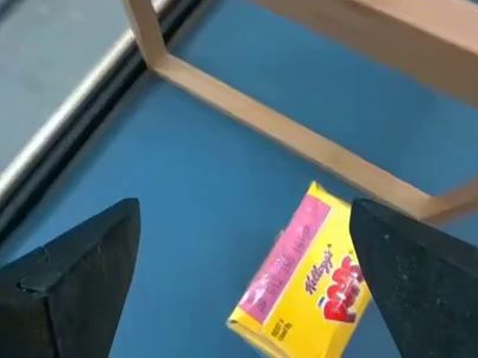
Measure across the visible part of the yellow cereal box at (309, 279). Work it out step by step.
Real span ≈ 3.9 cm
Endpoints: (269, 254), (362, 312)
Apparent span = sqrt((362 - 269)^2 + (312 - 254)^2) = 110 px
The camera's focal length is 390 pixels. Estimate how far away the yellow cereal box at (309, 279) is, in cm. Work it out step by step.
Distance = focal length * real span / apparent span = 390 * 3.9 / 110 = 13.8 cm
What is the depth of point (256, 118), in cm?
30.0
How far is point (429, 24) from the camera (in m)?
0.134
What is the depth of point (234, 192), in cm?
28.9
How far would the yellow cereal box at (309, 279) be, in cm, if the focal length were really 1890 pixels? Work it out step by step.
Distance = focal length * real span / apparent span = 1890 * 3.9 / 110 = 67.0 cm
